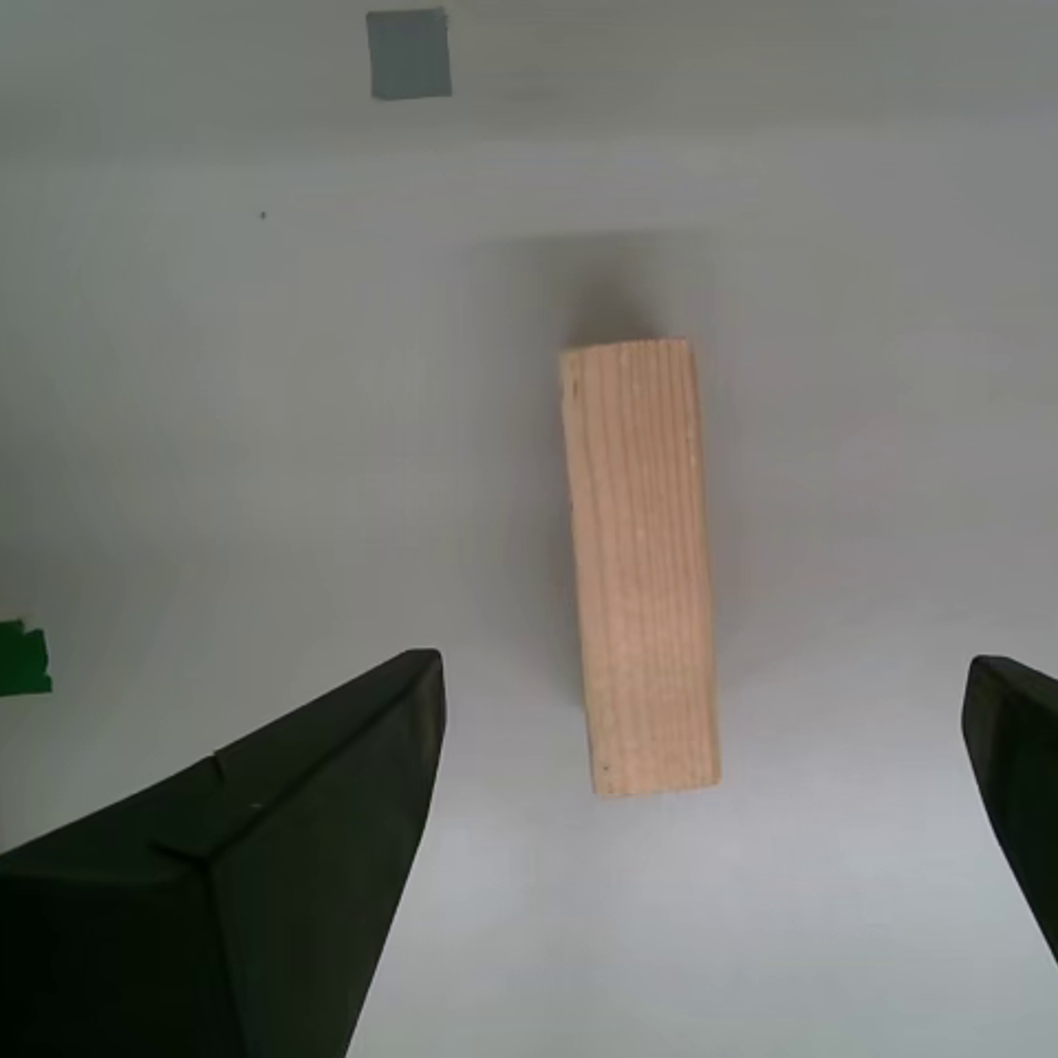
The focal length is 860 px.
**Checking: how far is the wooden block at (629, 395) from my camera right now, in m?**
0.221 metres

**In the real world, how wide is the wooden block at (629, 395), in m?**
0.035 metres

